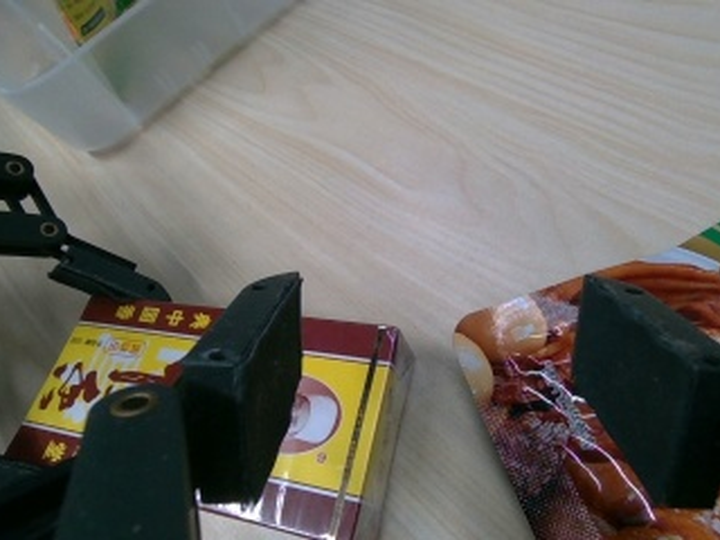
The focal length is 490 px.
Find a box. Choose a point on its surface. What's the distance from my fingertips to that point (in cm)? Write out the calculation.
Where the fingertips would meet: pixel (429, 299), depth ≈ 11.2 cm
Box: pixel (95, 86), depth ≈ 22.9 cm
Forward = object depth − fingertip depth = 22.9 − 11.2 = 11.7 cm
Right of the fingertips ≈ -14.8 cm
Down from the fingertips ≈ -9.3 cm
Total distance = √(forward² + right² + down²) = √(11.7² + (-14.8)² + (-9.3)²) = 21.0 cm
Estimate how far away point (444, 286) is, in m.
0.172
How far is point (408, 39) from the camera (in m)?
0.247
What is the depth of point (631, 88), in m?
0.195
